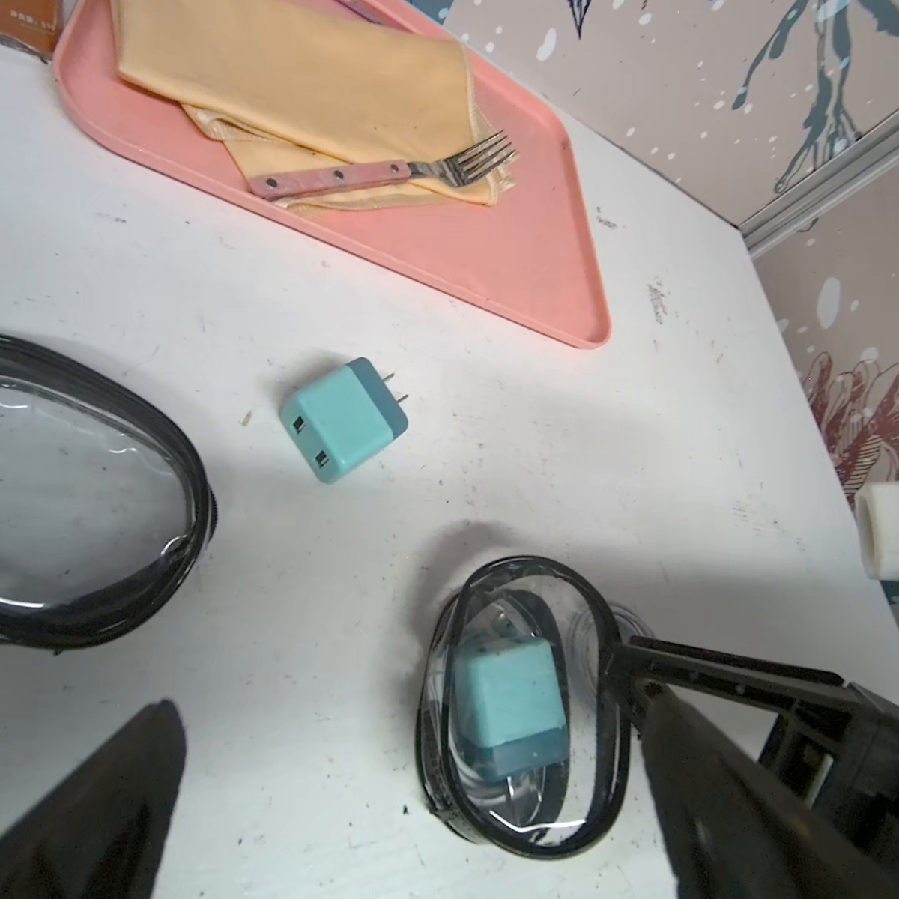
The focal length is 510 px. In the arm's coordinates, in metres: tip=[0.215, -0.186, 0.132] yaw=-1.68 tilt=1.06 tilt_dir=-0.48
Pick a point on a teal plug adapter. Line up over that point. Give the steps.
Teal plug adapter: at (343, 416)
Going straight down, the gripper lands at: (235, 724)
Gap right in the image ≈ 0.023 m
Gap up in the image ≈ 0.114 m
Image right, in the arm's axes = (cos(yaw), sin(yaw)) = (cos(-1.68), sin(-1.68)) = (-0.109, -0.994)
Image up, in the arm's axes = (-sin(yaw), cos(yaw)) = (0.994, -0.109)
Move = gap right * image right + gap up * image up = 0.023 * (-0.109, -0.994) + 0.114 * (0.994, -0.109) = (0.111, -0.035) m
Target = tip + move = (0.215, -0.186) + (0.111, -0.035) = (0.326, -0.221) m
Distance to move = sqrt(0.111^2 + (-0.035)^2) = 0.116 m
Lined up before moving (within 0.02 m)? 0.116 >= 0.02, so no
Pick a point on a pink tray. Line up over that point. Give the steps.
Pink tray: at (508, 254)
Going straight down, the gripper lands at: (235, 724)
Gap right in the image ≈ 0.156 m
Gap up in the image ≈ 0.298 m
Image right, in the arm's axes = (cos(yaw), sin(yaw)) = (cos(-1.68), sin(-1.68)) = (-0.109, -0.994)
Image up, in the arm's axes = (-sin(yaw), cos(yaw)) = (0.994, -0.109)
Move = gap right * image right + gap up * image up = 0.156 * (-0.109, -0.994) + 0.298 * (0.994, -0.109) = (0.279, -0.188) m
Target = tip + move = (0.215, -0.186) + (0.279, -0.188) = (0.494, -0.374) m
Distance to move = sqrt(0.279^2 + (-0.188)^2) = 0.336 m
Lined up before moving (within 0.02 m)? 0.336 >= 0.02, so no
